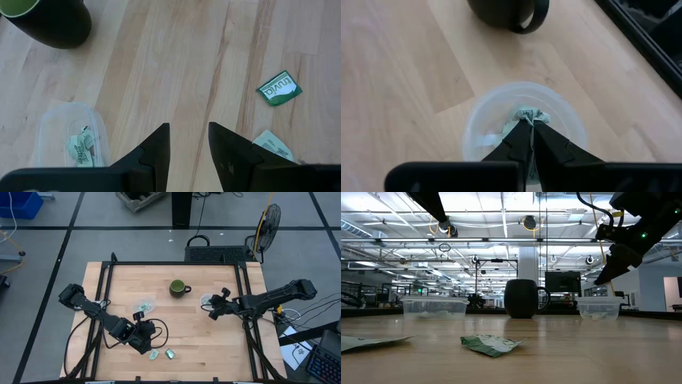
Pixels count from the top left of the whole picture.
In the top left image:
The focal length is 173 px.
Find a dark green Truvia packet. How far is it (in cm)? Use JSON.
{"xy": [279, 87], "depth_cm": 24.8}
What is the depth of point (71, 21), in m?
0.270
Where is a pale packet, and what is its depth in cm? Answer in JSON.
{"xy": [272, 144], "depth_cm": 23.4}
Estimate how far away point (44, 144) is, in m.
0.300
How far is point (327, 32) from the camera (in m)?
0.254
